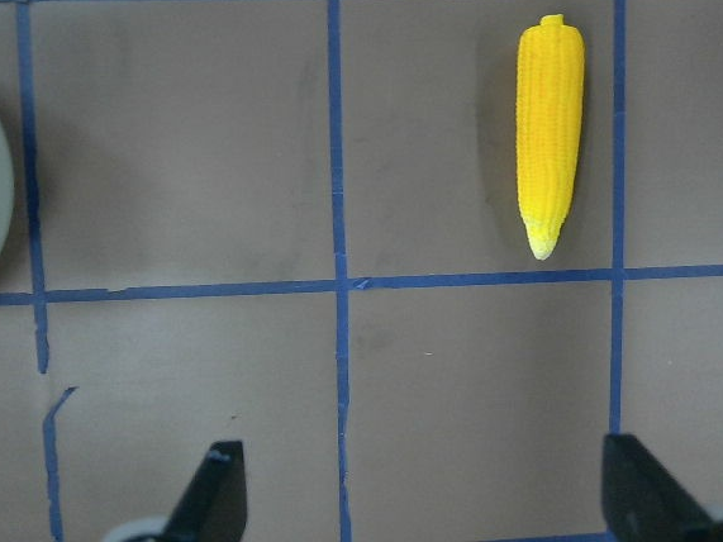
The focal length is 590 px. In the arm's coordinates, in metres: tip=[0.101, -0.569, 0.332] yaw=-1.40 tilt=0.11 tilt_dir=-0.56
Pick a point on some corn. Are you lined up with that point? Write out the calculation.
Corn: pixel (552, 47)
Going straight down, the gripper lands at: (366, 299)
Error right in the image ≈ 0.140 m
Error up in the image ≈ 0.191 m
Image right, in the arm's axes = (cos(yaw), sin(yaw)) = (cos(-1.40), sin(-1.40)) = (0.170, -0.985)
Image up, in the arm's axes = (-sin(yaw), cos(yaw)) = (0.985, 0.170)
Move = error right × image right + error up × image up = 0.140 × (0.170, -0.985) + 0.191 × (0.985, 0.170) = (0.212, -0.105) m
Target = tip + move = (0.101, -0.569) + (0.212, -0.105) = (0.313, -0.674) m
Length of the move = √(0.212² + (-0.105)²) = 0.237 m
Lined up (within 0.02 m)? 0.237 ≥ 0.02, so no
